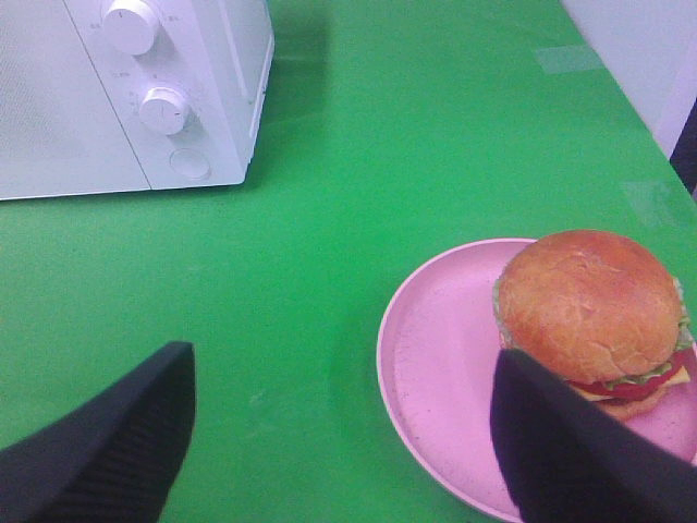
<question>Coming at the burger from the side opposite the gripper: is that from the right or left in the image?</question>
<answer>right</answer>
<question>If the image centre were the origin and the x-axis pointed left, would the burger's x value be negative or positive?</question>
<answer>negative</answer>
